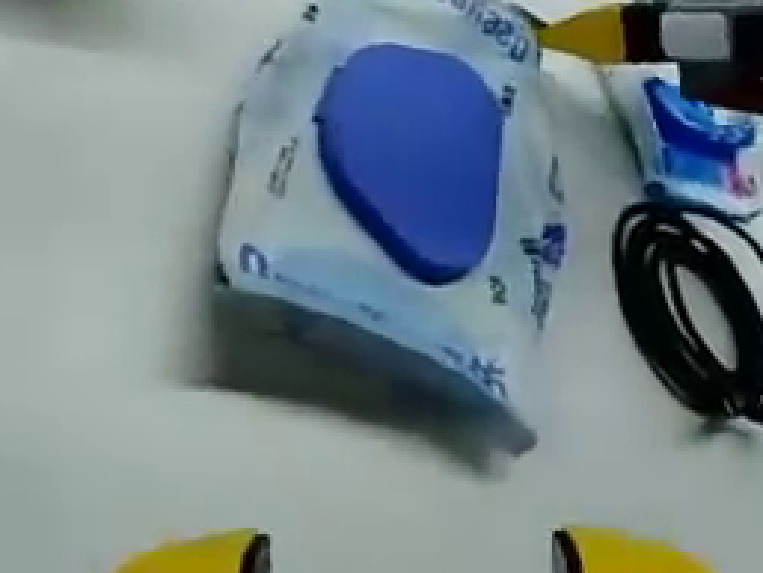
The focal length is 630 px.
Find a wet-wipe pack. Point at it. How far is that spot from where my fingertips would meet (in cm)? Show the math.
Where the fingertips would meet: pixel (401, 504), depth ~ 12.4 cm
Wet-wipe pack: pixel (390, 209), depth ~ 19.2 cm
Ahead = object depth - fingertip depth = 19.2 - 12.4 = 6.8 cm
Right of the fingertips ~ -0.5 cm
Down from the fingertips ~ -6.7 cm
Total distance = sqrt(ahead**2 + right**2 + down**2) = sqrt(6.8**2 + (-0.5)**2 + (-6.7)**2) = 9.6 cm
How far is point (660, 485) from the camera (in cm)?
21.6
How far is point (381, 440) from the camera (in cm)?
17.0
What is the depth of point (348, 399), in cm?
17.1
